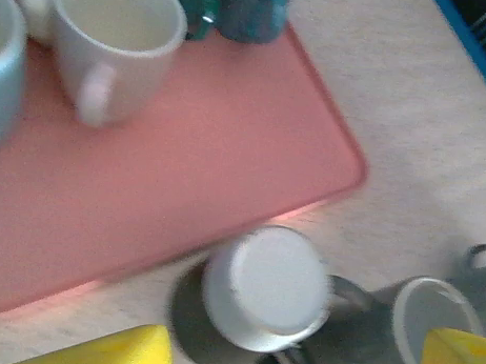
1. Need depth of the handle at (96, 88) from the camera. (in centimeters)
24.8 cm.
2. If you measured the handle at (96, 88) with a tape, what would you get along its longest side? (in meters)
0.041 m.
